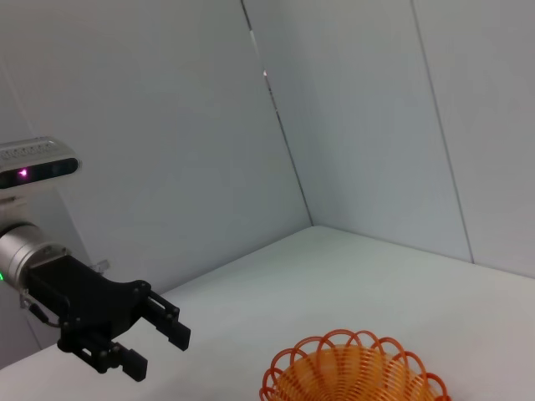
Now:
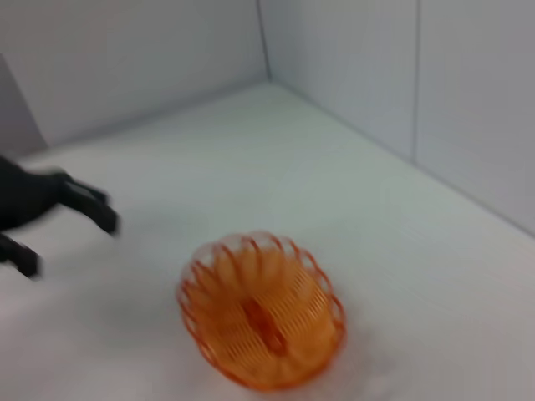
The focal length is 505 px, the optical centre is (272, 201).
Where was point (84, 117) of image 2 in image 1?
[146, 279]
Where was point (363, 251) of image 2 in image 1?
[444, 340]
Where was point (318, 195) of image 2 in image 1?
[383, 301]
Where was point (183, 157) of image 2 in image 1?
[242, 296]
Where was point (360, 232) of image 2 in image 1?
[436, 324]
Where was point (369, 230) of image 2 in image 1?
[445, 320]
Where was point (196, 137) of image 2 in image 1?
[252, 279]
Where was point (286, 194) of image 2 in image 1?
[350, 306]
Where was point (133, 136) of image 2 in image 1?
[192, 289]
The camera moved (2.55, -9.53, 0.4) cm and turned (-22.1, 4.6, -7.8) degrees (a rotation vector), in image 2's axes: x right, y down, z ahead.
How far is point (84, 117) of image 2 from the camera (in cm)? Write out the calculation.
Match in image 1: (146, 279)
Lens distortion: small
With the camera's turn undone = (146, 279) rotated by (22.1, -4.6, 7.8) degrees = (102, 59)
Disparity in y = 59 - 117 = -58 px
Pixels from centre = 59 - 201 = -142 px
Depth = (focal length * move down - pixels from centre * move ahead) / disparity = (505 * (-9.53) - (-142) * 0.4) / (-58) = (-4812.65 - (-56.8)) / (-58) = -4755.85 / (-58) = 82.0 cm
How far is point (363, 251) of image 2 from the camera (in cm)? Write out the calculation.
Match in image 1: (444, 340)
Lens distortion: small
With the camera's turn undone = (444, 340) rotated by (22.1, -4.6, 7.8) degrees = (388, 159)
Disparity in y = 159 - 251 = -92 px
Pixels from centre = 159 - 201 = -42 px
Depth = (focal length * move down - pixels from centre * move ahead) / disparity = (505 * (-9.53) - (-42) * 0.4) / (-92) = (-4812.65 - (-16.8)) / (-92) = -4795.85 / (-92) = 52.1 cm
